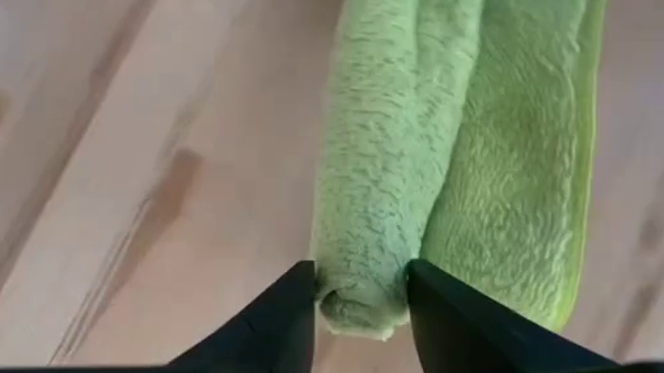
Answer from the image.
Q: depth of the spot at (x=474, y=138)
A: 19.5 cm B: 13.4 cm C: 9.3 cm D: 6.4 cm
A: B: 13.4 cm
Q: Which lies at the greater depth: the spot at (x=129, y=84) or the spot at (x=652, y=37)?
A: the spot at (x=652, y=37) B: the spot at (x=129, y=84)
A: B: the spot at (x=129, y=84)
Q: Okay, the spot at (x=491, y=371) versus the spot at (x=146, y=261): which one's closer to the camera?
A: the spot at (x=491, y=371) B: the spot at (x=146, y=261)
A: A: the spot at (x=491, y=371)
Q: Who's farther from the camera here, the spot at (x=495, y=73) or the spot at (x=258, y=87)?
A: the spot at (x=258, y=87) B: the spot at (x=495, y=73)
A: A: the spot at (x=258, y=87)
Q: What's the length of the vector from the spot at (x=146, y=261) to the spot at (x=491, y=371)?
A: 3.9 cm B: 2.1 cm C: 7.3 cm D: 13.6 cm
A: D: 13.6 cm
